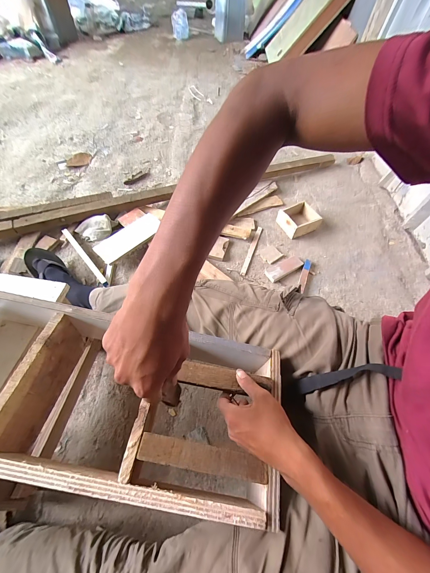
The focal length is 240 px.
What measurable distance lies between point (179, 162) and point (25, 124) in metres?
0.985

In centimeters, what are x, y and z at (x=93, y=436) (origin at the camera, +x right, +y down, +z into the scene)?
(-30.7, 38.1, 61.8)

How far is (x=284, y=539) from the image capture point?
0.981 feet

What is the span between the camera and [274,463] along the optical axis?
295 mm

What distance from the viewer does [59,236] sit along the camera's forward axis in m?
0.954

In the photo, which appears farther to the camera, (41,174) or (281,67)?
(41,174)

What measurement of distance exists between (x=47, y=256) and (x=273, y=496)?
911 mm

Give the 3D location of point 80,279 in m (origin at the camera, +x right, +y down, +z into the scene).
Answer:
(-0.488, -0.025, 0.883)

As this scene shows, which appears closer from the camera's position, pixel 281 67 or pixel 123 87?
pixel 281 67

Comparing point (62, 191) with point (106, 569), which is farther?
point (62, 191)

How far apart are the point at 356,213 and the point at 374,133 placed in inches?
42.05

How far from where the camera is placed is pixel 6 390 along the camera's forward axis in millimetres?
340

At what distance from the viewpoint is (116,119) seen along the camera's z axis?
1459 millimetres

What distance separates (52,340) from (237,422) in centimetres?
32.1

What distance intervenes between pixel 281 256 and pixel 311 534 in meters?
0.796

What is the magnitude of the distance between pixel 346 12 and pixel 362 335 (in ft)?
7.258

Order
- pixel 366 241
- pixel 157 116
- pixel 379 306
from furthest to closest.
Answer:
pixel 157 116 → pixel 366 241 → pixel 379 306

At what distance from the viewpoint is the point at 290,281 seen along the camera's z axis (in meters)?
0.904

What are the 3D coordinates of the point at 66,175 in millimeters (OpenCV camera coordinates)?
(-706, -525, 1157)

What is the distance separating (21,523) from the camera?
490 mm

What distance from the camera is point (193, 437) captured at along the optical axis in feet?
2.065

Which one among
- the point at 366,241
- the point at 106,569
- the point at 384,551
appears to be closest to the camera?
the point at 384,551

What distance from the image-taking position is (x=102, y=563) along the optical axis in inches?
14.28
